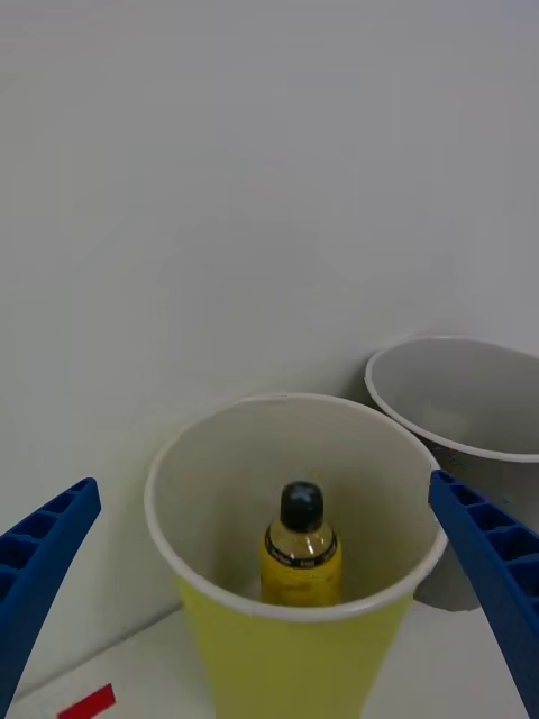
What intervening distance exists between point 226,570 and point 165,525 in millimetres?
151

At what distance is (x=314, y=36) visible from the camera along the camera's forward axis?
314mm

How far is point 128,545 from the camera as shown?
380 millimetres

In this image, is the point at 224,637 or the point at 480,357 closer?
the point at 224,637

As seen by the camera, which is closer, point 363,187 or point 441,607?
point 363,187

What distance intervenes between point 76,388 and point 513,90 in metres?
0.479

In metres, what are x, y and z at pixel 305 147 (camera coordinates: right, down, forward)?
(0.029, -0.162, 0.331)

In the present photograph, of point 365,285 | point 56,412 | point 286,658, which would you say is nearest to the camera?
point 286,658

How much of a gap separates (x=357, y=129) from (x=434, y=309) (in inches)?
8.46

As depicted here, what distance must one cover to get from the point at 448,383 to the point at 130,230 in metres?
0.387

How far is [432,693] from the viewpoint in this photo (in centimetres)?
39.4

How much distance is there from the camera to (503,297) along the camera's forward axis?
1.789 feet

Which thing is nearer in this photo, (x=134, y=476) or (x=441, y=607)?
(x=134, y=476)

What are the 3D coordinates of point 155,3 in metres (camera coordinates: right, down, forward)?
(-0.065, -0.208, 0.254)

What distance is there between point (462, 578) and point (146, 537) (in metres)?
0.303

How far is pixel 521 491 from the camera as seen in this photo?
0.347 m

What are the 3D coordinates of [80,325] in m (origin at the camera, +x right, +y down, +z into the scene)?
(-0.121, -0.024, 0.283)

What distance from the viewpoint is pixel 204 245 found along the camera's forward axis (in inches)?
12.26

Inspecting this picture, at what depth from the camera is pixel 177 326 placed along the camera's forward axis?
1.055ft

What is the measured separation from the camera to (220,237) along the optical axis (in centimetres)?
31.6

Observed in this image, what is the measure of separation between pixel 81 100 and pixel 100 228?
70 millimetres

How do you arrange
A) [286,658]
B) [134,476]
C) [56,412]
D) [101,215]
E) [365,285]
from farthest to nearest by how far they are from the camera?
[365,285] > [134,476] > [56,412] > [101,215] > [286,658]

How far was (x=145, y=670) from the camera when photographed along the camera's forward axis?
41.4 centimetres
